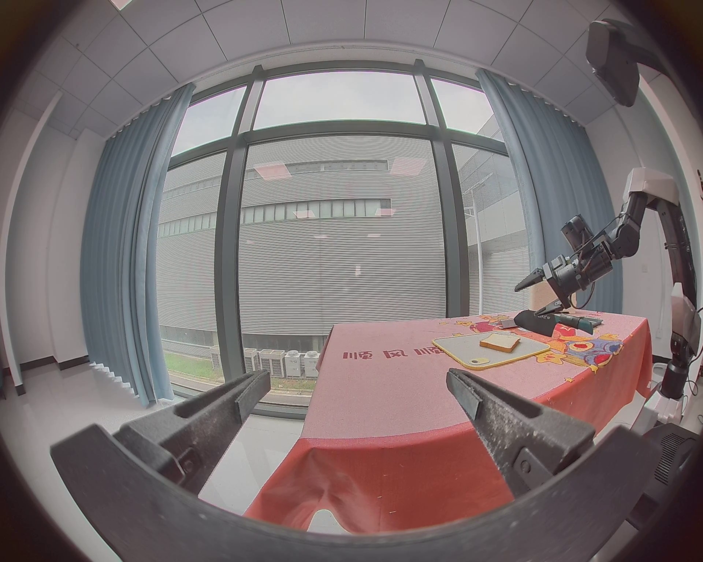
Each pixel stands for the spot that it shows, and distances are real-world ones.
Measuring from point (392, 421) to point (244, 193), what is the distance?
1.483 meters

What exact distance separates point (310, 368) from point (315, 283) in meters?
0.550

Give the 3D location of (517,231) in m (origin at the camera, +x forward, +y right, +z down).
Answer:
(1.090, 1.209, -0.357)

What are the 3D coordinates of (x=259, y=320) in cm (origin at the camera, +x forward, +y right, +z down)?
(116.9, -59.2, 26.0)

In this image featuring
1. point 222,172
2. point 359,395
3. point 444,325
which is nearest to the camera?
point 359,395

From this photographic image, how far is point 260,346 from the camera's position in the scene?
1.170m

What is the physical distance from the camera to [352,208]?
116.2cm

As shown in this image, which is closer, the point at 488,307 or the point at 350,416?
the point at 350,416

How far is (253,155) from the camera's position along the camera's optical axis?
3.836 ft

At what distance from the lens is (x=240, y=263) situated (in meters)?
1.170

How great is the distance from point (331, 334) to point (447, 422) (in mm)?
448

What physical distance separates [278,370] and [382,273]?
937mm

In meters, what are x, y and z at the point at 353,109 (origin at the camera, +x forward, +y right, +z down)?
(1.153, 0.023, -1.301)

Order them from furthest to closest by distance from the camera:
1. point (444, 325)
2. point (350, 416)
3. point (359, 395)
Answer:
point (444, 325), point (359, 395), point (350, 416)

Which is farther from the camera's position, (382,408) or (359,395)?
(359,395)

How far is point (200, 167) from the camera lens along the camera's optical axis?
3.613ft

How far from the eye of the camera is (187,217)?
1.114 meters

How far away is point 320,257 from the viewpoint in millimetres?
1162

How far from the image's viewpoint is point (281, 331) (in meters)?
1.166

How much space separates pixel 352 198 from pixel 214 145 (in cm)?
114.2

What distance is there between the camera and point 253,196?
3.836 ft

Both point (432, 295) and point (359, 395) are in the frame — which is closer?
point (359, 395)

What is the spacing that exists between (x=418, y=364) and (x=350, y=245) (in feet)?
2.980
